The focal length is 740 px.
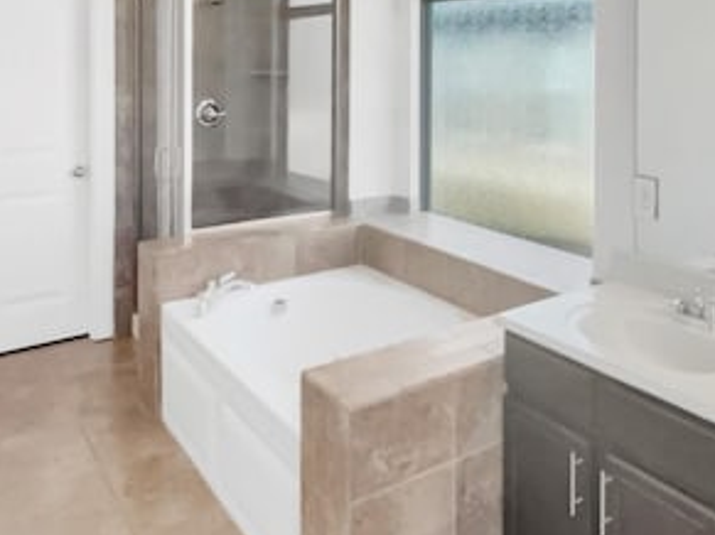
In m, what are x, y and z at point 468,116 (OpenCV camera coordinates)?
(0.55, -0.76, 3.56)

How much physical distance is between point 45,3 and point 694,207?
133 inches

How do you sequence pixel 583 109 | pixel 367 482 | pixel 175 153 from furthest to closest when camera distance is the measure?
pixel 175 153, pixel 583 109, pixel 367 482

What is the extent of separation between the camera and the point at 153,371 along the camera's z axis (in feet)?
11.1

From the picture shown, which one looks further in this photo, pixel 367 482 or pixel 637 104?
pixel 637 104

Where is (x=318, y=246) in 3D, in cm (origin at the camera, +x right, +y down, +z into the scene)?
(-18, -12, 370)

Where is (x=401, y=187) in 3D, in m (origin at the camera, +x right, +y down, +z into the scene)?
(0.25, -0.45, 3.98)

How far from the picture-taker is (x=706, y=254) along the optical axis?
2.10 meters

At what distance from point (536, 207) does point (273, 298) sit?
1.25m

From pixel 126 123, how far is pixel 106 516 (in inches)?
85.2

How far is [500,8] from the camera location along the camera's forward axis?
3250 millimetres

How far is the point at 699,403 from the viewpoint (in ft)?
4.92

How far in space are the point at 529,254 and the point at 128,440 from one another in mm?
1798

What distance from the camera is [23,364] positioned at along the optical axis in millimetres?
3995

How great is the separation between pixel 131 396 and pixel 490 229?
5.98ft

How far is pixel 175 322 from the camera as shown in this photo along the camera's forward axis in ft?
10.3

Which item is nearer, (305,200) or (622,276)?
(622,276)

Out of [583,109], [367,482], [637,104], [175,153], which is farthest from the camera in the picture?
[175,153]

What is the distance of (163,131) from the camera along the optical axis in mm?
3948

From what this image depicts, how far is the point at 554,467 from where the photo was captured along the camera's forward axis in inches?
74.8

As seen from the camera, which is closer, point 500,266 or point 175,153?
point 500,266

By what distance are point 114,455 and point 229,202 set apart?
1.36 meters

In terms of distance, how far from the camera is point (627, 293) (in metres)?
2.23
